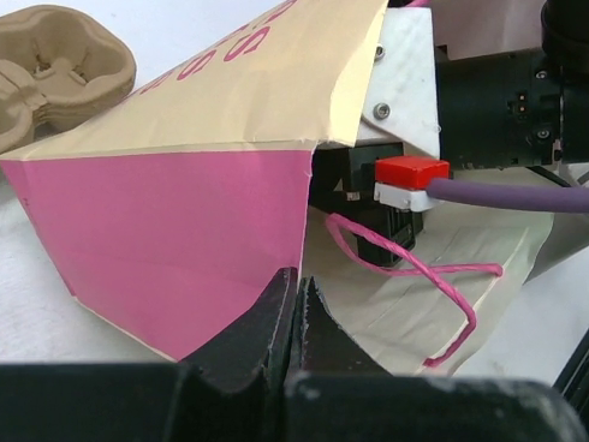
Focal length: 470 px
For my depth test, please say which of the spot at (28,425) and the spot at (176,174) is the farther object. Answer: The spot at (176,174)
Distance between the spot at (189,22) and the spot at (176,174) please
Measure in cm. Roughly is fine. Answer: 48 cm
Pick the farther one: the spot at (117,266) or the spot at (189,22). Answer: The spot at (189,22)
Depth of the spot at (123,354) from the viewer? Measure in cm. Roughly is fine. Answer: 35 cm
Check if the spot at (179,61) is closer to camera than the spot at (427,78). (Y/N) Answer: N
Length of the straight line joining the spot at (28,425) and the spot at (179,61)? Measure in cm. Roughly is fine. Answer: 55 cm
